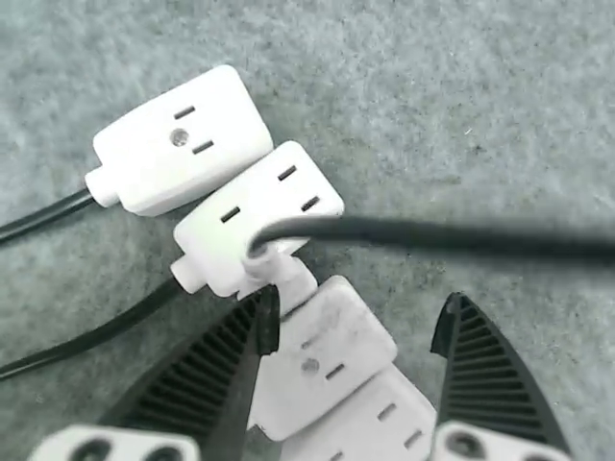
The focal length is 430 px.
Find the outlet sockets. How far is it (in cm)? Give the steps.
Position in the image: (255, 216)
Edge pixels: (182, 285), (318, 169)
Apparent size = sqrt((318 - 182)^2 + (285 - 169)^2) = 179 px
Physical size ≈ 5.6 cm
Distance from the camera = focal length * physical size / apparent size = 430 * 5.6 / 179 = 13.5 cm
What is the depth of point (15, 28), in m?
0.144
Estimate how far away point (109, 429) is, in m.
0.074
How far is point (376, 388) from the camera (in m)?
0.132
